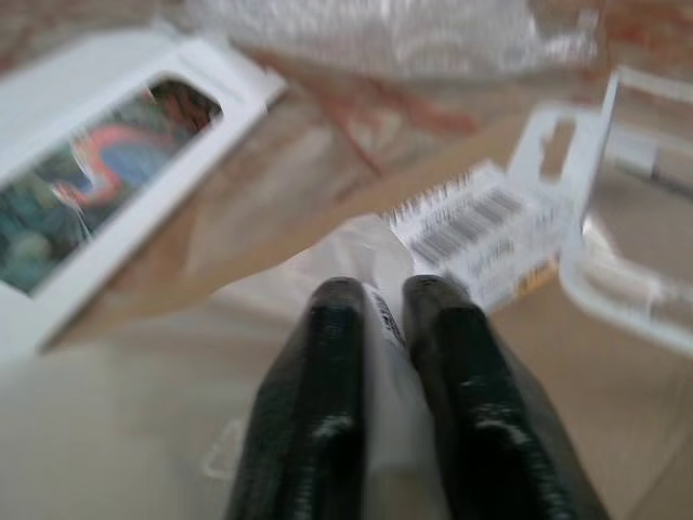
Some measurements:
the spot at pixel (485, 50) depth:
10.4 inches
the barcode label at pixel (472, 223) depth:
5.5 inches
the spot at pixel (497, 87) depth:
9.3 inches
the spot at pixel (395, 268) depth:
5.2 inches
